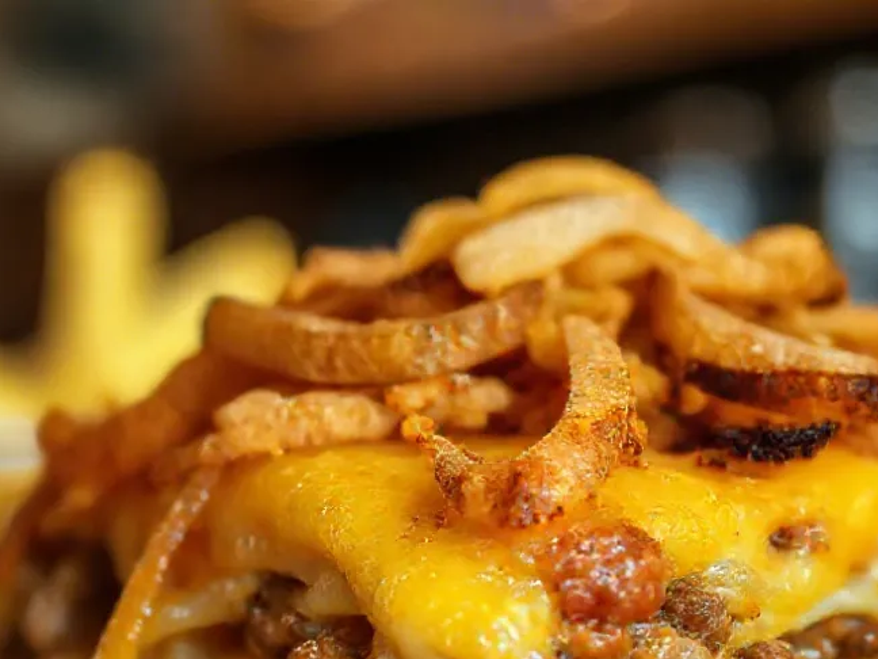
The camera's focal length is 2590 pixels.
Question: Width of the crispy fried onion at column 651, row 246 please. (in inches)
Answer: 0.3 inches

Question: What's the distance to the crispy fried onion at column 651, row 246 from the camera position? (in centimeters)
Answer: 22.4 centimeters

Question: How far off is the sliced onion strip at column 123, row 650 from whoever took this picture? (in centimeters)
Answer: 21.5 centimeters

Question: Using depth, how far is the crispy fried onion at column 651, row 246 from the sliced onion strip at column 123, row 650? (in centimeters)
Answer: 5.7 centimeters

